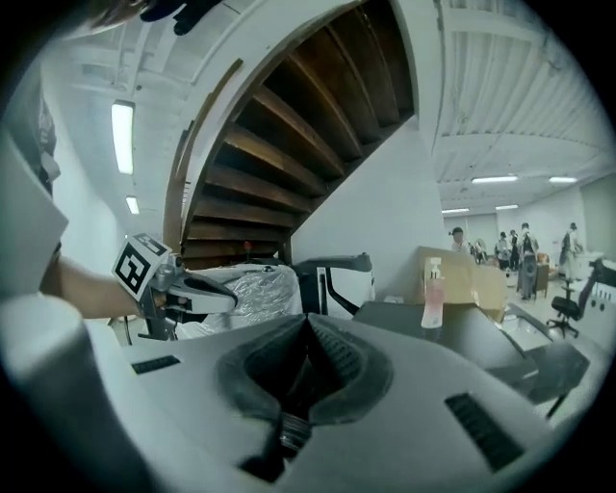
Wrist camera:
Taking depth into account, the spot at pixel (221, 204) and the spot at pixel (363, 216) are 1.315 meters apart.
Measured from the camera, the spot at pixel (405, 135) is 1.118 meters away.
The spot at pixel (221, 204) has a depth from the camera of 1.044 meters.
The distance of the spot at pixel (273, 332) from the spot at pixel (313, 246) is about 1.693 meters.
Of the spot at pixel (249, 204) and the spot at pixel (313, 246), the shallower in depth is the spot at pixel (249, 204).
